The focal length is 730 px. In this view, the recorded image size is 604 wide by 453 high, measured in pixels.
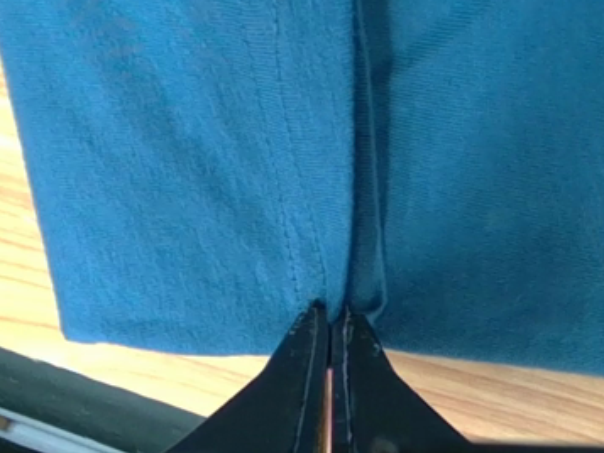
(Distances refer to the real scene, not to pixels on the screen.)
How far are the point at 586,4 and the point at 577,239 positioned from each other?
0.133ft

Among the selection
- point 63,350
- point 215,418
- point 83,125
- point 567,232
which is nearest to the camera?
point 215,418

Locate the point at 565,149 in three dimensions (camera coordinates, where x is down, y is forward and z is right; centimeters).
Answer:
(-1.3, 12.6, 4.6)

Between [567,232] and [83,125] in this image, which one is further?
[83,125]

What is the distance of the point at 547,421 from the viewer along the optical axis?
0.147 m

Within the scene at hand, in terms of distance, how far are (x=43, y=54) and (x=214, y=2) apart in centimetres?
3.9

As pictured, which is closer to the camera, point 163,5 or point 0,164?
point 163,5

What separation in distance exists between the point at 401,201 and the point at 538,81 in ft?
0.107

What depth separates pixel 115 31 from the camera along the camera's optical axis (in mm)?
142

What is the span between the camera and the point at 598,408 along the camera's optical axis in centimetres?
14.2

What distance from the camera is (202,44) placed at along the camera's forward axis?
0.453 feet

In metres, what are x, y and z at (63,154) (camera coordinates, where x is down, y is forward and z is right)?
(-0.015, 0.155, -0.050)

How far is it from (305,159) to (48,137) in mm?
56

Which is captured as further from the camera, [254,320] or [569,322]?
[254,320]

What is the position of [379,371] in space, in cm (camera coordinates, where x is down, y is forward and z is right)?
(2.2, 11.0, 1.2)

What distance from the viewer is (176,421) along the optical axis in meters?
0.188

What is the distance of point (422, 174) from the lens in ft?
0.443

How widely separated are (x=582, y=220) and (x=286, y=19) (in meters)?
0.064

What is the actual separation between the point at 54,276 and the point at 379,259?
76mm

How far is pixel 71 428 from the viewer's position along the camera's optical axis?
212mm

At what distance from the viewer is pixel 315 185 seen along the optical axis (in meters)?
0.140

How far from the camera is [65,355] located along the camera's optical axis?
0.596 ft

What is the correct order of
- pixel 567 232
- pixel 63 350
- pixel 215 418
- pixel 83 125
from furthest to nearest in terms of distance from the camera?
pixel 63 350
pixel 83 125
pixel 567 232
pixel 215 418
